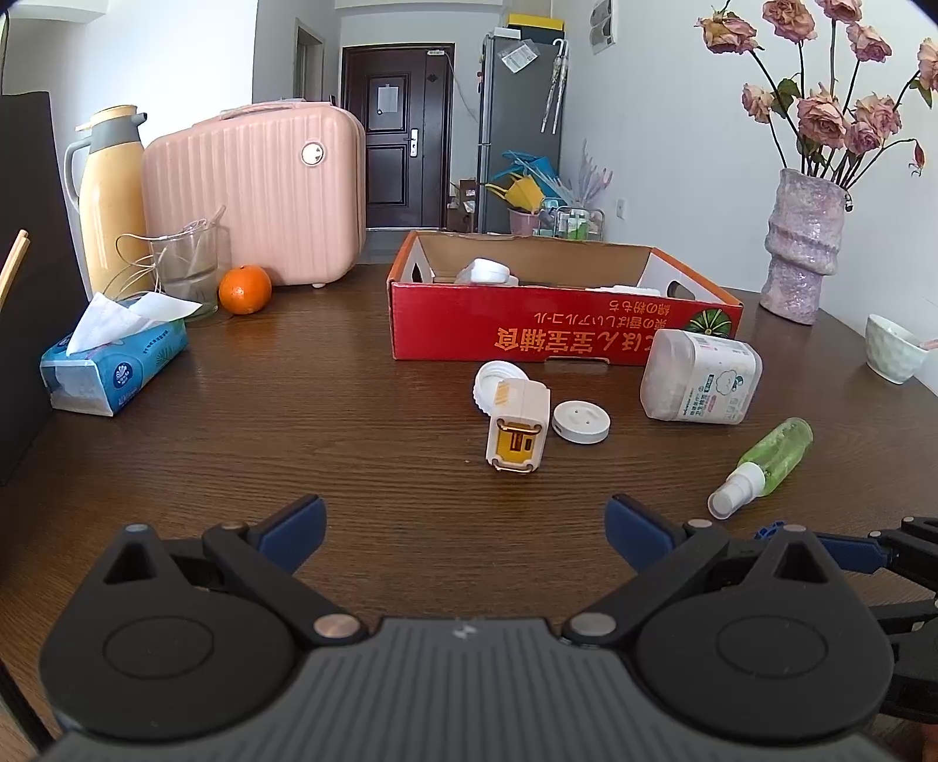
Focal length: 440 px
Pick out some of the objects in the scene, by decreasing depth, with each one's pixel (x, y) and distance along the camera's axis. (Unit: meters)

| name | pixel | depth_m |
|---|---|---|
| pink flower vase | [803, 240] | 0.487 |
| pink suitcase | [289, 177] | 0.444 |
| orange fruit | [243, 290] | 0.437 |
| glass pitcher | [184, 264] | 0.416 |
| red cardboard box | [608, 302] | 0.344 |
| white round lid | [489, 377] | 0.314 |
| white round lid | [575, 421] | 0.290 |
| clear plastic jar | [688, 376] | 0.279 |
| small white orange box | [520, 415] | 0.241 |
| green spray bottle | [758, 472] | 0.218 |

